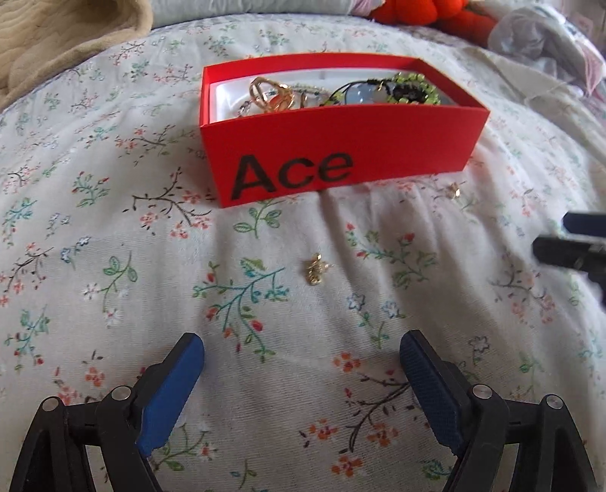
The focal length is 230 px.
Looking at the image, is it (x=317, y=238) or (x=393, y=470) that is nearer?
(x=393, y=470)

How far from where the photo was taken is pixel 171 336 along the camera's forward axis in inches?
4.36

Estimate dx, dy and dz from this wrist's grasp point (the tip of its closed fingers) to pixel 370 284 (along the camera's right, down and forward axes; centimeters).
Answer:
(3.3, -2.0, 0.3)

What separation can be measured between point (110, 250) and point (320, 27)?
454mm

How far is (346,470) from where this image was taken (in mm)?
80

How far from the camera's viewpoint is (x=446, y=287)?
0.12 metres

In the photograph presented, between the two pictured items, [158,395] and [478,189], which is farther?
[478,189]

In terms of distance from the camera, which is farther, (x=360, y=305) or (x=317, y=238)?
(x=317, y=238)

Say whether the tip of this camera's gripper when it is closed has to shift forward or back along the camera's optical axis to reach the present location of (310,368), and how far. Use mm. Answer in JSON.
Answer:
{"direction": "back", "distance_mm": 23}

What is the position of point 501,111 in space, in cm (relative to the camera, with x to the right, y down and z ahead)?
(27.1, -19.6, 27.2)

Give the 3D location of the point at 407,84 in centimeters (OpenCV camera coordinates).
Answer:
(7.0, -11.4, 15.3)

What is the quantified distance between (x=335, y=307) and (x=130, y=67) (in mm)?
450

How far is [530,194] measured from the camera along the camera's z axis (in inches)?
7.01

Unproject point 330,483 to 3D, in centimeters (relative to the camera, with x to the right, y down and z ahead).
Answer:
(1.0, 8.4, 7.6)

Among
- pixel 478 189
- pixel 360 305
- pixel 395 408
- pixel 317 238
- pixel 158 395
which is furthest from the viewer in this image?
pixel 478 189

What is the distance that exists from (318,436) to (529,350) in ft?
0.36

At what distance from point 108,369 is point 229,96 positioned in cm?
18.1

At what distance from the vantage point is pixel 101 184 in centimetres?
16.1

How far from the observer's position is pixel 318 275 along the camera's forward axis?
134 mm

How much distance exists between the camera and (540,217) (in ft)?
0.54

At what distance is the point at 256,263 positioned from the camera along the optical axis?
0.445 feet

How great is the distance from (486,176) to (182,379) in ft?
0.77

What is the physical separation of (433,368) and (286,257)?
87 millimetres

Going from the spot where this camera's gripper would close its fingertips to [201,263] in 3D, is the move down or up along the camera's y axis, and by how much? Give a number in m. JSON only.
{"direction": "up", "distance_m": 0.030}

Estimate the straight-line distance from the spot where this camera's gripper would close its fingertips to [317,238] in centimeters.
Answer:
4.7

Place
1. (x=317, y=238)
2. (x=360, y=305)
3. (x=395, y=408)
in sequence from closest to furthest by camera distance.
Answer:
1. (x=395, y=408)
2. (x=360, y=305)
3. (x=317, y=238)

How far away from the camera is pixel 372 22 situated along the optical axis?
50.7 centimetres
